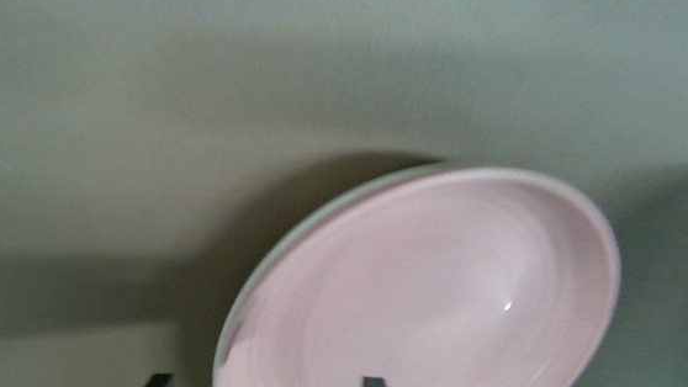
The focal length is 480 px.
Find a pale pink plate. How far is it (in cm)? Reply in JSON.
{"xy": [442, 316], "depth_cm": 23.5}
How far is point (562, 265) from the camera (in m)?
0.23
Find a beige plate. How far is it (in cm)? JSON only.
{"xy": [296, 234], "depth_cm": 18.5}
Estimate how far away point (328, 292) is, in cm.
21.1
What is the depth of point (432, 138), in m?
0.21
